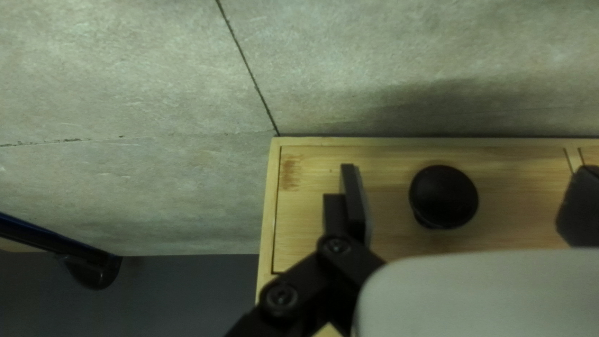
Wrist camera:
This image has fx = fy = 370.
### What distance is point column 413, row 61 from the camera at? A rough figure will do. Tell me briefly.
Estimated at 157mm.

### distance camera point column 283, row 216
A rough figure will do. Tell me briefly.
Around 190mm.

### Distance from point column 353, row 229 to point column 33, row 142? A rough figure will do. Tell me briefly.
Approximately 224mm.

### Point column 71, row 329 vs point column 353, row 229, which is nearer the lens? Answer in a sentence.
Point column 353, row 229 is closest.

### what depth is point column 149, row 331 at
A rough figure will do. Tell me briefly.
521mm from the camera.

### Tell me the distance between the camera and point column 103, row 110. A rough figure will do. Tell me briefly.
Depth: 201mm.

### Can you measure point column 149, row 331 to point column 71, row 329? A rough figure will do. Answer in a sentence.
I'd say 124mm.

